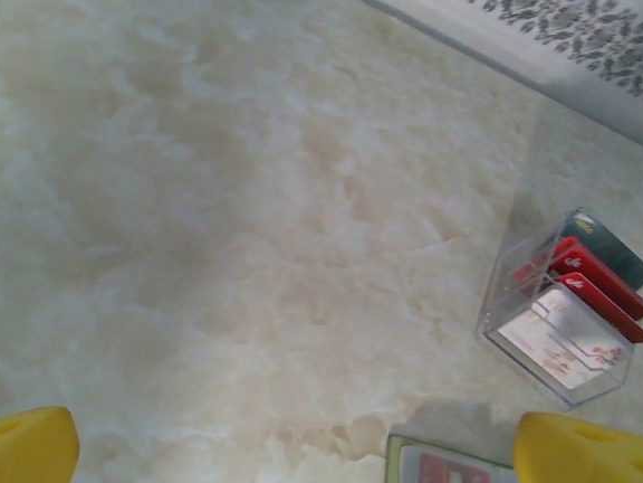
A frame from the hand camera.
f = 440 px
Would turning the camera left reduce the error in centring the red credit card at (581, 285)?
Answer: no
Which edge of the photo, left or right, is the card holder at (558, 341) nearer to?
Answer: right
